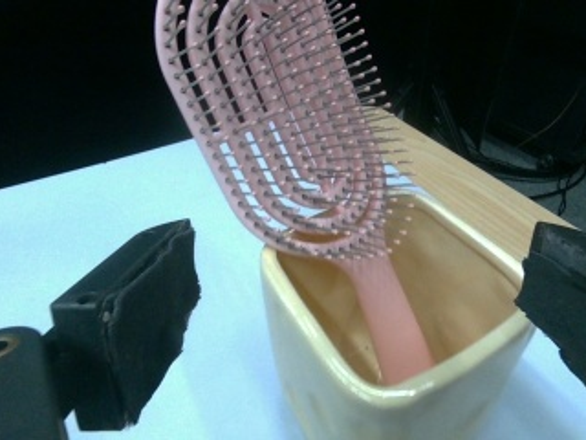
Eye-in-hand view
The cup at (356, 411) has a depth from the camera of 11.5 centimeters.
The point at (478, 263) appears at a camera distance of 15.6 centimeters.
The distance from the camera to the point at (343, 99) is 15.3 centimeters.
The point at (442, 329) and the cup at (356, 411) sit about 9.5 centimeters from each other.
